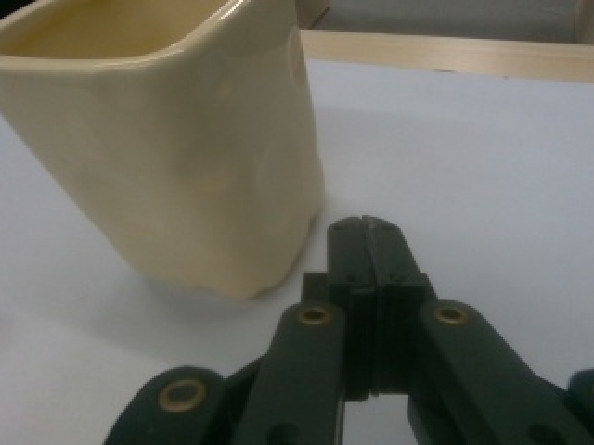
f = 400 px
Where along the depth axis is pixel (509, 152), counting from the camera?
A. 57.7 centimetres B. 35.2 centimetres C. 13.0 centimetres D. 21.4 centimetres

D. 21.4 centimetres

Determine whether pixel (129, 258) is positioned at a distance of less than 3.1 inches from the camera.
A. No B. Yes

A. No

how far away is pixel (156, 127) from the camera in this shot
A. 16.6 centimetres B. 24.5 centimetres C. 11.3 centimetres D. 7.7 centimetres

C. 11.3 centimetres

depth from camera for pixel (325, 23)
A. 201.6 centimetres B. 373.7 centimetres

A. 201.6 centimetres

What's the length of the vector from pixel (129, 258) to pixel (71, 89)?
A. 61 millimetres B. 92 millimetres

B. 92 millimetres

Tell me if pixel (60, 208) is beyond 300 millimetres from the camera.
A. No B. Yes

A. No

